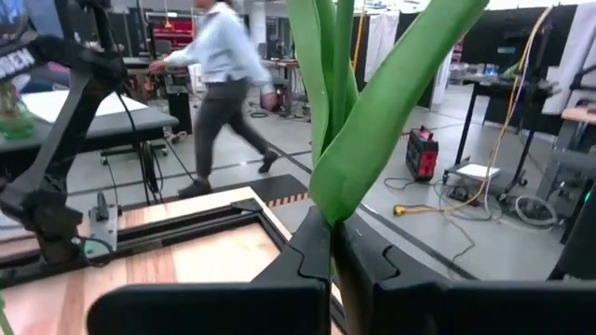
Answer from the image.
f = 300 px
Pixel (276, 65) lies at roughly 5.49 m from the camera.
In camera coordinates, pixel (372, 53) has a depth of 6.04 m.
The distance from the camera to pixel (286, 65) exceeds that to pixel (451, 161) by 1.91 m.
Pixel (270, 14) is at a depth of 5.29 m.
The estimated depth of pixel (87, 145) from the camera is 0.80 m.
In camera coordinates, pixel (281, 92) has a depth of 5.45 m.
